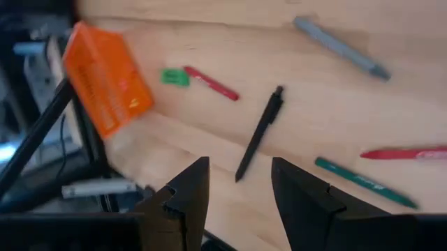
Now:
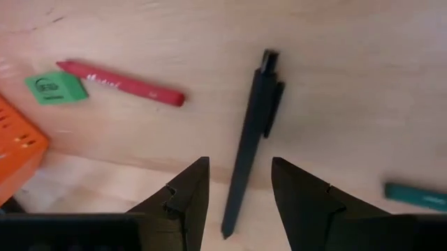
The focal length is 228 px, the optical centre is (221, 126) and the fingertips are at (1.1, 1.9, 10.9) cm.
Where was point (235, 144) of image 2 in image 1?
[255, 126]
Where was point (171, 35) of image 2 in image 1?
[241, 69]
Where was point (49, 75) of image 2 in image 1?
[175, 70]
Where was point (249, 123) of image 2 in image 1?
[264, 117]
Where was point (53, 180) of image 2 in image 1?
[140, 128]
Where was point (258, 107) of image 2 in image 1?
[269, 109]
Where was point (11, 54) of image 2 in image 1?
[158, 56]
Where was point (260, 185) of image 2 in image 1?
[263, 150]
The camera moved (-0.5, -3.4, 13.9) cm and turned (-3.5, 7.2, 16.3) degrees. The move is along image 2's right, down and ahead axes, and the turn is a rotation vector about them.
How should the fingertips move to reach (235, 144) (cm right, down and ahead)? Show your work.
Match in image 1: (255, 126)
Lens distortion: small, but the parallax is too slight for a reliable depth
Depth: about 12.7 cm
Right of the camera = (x - centre x) * depth / focal length = (235 - 221) * 12.7 / 228 = 0.8 cm
Down from the camera = (y - centre y) * depth / focal length = (144 - 126) * 12.7 / 228 = 1.0 cm
Offset = (right, down, depth) - fingertips = (0.8, 1.0, 12.7) - (1.1, 1.9, 10.9) = (-0.3, -0.9, 1.8) cm
Would the fingertips close on that exact spot? no
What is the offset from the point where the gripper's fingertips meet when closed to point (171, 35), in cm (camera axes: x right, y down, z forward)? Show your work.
Match in image 1: (241, 69)
Lens distortion: small
Without the rotation = (241, 69) rotated by (3.5, -7.2, -16.3) degrees = (194, 55)
Parallax in x = 194 - 171 = 23 px
Pixels from centre = 194 - 221 = -27 px
Depth = (focal length * move right - pixels from centre * move ahead) / parallax = (228 * (-0.5) - (-27) * 13.9) / 23 = (-114 - (-375.3)) / 23 = 261.3 / 23 = 11.4 cm
Right of the camera = (x - centre x) * depth / focal length = (171 - 221) * 11.4 / 228 = -2.5 cm
Down from the camera = (y - centre y) * depth / focal length = (35 - 126) * 11.4 / 228 = -4.6 cm
Offset = (right, down, depth) - fingertips = (-2.5, -4.6, 11.4) - (1.1, 1.9, 10.9) = (-3.6, -6.5, 0.5) cm
Would the fingertips close on that exact spot? no
